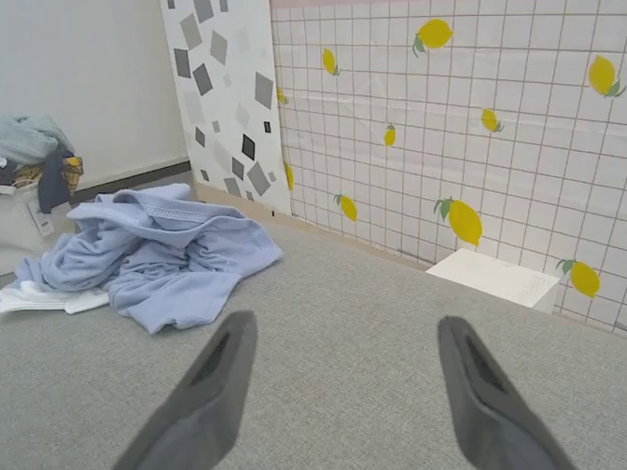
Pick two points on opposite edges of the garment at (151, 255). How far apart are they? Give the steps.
Actual size ~ 13.6 cm
Endpoints: (129, 316), (178, 183)
Size in pixels = sqrt((178 - 129)**2 + (316 - 183)**2) = 142 px
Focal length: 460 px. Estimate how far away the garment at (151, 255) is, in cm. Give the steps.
Distance = focal length * actual size / size in pixels = 460 * 13.6 / 142 = 44.1 cm
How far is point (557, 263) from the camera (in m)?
0.885
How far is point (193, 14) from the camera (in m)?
1.328
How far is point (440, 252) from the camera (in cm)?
106.7
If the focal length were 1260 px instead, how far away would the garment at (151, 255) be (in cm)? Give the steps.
Distance = focal length * actual size / size in pixels = 1260 * 13.6 / 142 = 120.7 cm
